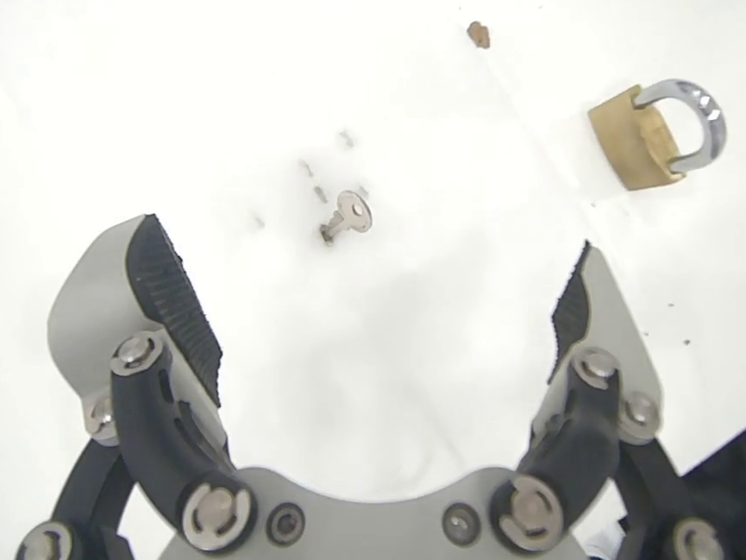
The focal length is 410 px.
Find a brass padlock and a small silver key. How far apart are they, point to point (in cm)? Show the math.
Brass padlock: pixel (634, 135), depth ≈ 17.4 cm
Small silver key: pixel (354, 215), depth ≈ 18.9 cm
Offset in the image plane ≈ 12.6 cm
Depth offset = 18.9 - 17.4 = 1.5 cm
Total distance = √(offset in the image plane² + depth offset²) = √(12.6² + 1.5²) = 12.7 cm
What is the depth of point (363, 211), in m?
0.190
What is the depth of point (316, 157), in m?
0.195
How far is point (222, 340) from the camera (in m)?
0.192
